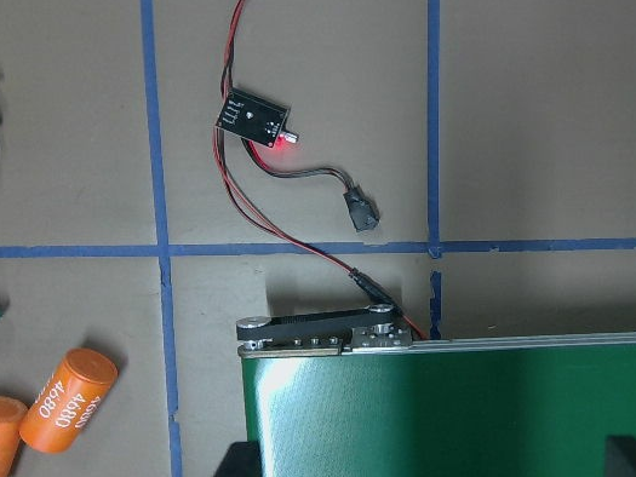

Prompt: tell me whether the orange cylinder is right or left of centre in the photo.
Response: Left.

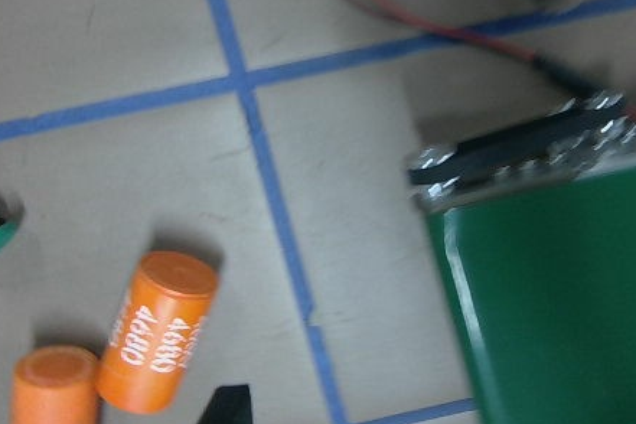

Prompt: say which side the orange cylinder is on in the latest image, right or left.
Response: Left.

